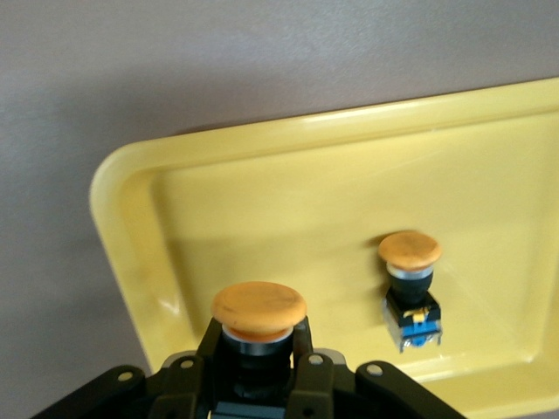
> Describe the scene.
A shallow yellow tray sits on a plain grey surface. One button-like part with a rounded orange cap and a black and blue base is in the tray, and a similar orange-capped part is between the black gripper fingers at the bottom of the view.
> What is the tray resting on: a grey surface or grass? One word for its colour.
Grey
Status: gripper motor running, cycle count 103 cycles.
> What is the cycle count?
The cycle count is 103 cycles.
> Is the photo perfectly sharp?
No, the image looks a little soft and slightly blurry.
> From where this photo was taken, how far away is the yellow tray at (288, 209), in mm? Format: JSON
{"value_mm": 222}
